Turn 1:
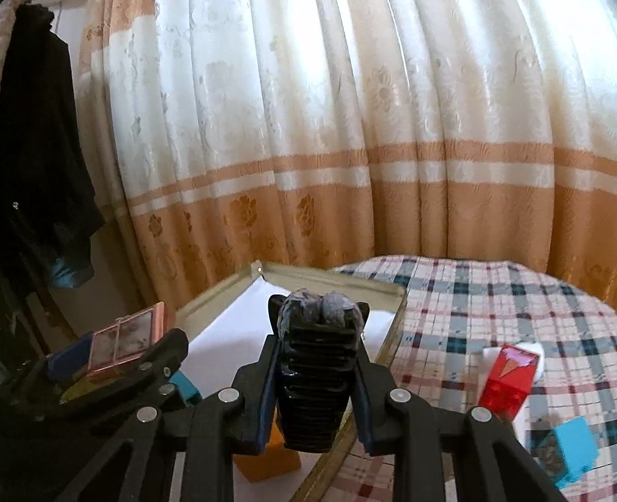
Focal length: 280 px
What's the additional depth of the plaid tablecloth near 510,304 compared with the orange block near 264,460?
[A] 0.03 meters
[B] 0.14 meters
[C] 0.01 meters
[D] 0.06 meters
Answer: [B]
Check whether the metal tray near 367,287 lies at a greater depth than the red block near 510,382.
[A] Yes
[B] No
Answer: [A]
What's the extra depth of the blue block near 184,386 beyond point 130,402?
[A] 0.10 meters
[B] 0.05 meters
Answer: [A]
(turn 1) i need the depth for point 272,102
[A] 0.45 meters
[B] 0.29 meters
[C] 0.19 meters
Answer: [A]
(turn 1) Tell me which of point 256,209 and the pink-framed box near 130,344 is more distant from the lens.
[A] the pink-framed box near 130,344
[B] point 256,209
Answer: [B]
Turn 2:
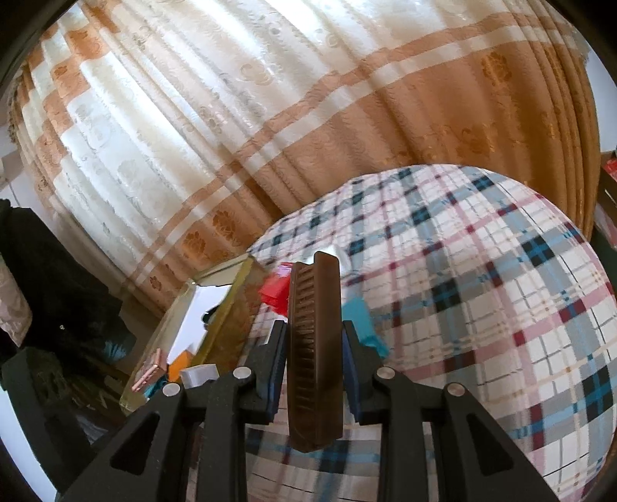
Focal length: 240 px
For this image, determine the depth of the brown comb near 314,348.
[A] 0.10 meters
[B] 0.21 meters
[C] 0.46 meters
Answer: [A]
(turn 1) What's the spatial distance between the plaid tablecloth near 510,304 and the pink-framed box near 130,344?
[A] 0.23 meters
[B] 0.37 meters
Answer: [B]
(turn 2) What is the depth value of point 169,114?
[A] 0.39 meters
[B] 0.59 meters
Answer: [A]
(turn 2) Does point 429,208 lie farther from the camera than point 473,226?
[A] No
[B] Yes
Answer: [B]
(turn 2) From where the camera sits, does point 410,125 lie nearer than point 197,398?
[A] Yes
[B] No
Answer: [B]
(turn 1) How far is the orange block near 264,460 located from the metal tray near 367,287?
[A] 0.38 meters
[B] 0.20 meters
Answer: [B]
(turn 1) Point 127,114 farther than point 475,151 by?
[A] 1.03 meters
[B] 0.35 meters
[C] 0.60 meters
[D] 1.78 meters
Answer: [B]
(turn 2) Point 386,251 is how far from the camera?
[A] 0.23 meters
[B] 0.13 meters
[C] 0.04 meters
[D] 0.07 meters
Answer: [A]
